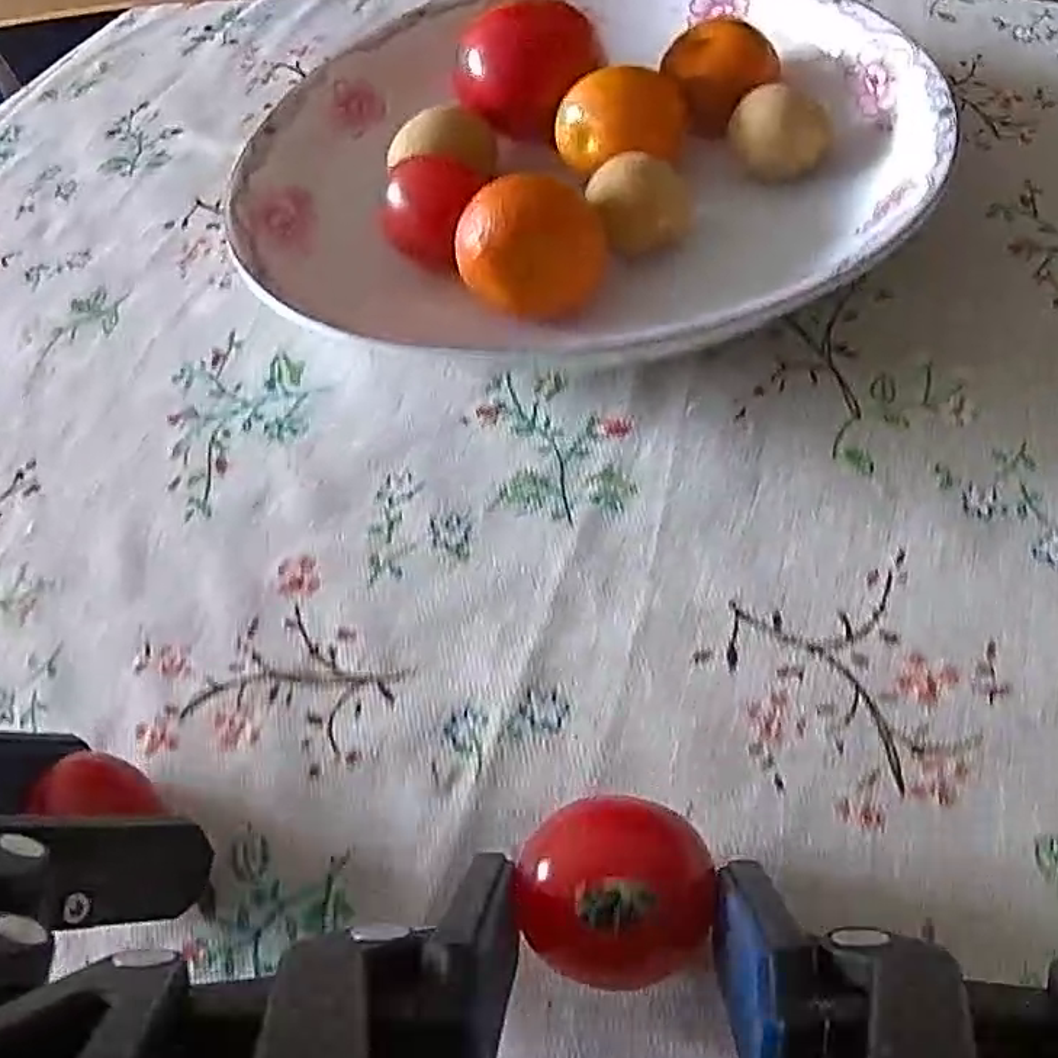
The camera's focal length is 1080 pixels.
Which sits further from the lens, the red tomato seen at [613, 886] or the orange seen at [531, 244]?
The farther one is the orange.
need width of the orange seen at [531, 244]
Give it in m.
Somewhere near 0.034 m.
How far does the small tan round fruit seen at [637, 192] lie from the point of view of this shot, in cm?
About 23.9 cm.
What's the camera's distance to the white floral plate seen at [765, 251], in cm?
Somewhere near 24.8 cm.
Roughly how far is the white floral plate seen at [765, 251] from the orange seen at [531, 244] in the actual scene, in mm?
About 60 mm apart.
